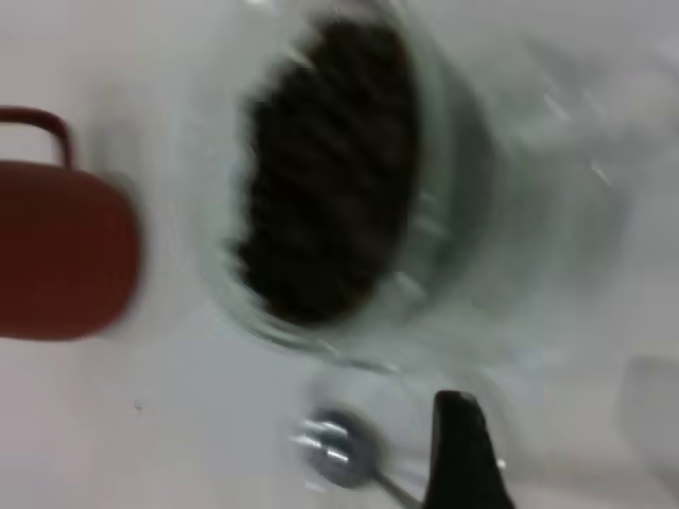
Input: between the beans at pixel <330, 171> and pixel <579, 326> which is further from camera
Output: pixel <579, 326>
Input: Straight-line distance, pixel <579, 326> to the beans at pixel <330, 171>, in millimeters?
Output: 89 mm
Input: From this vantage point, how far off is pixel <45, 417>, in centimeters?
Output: 41.8 cm
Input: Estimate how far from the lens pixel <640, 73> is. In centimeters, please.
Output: 17.9 cm
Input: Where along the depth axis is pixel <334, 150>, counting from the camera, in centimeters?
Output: 16.0 cm
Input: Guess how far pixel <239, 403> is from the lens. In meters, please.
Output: 0.291 m
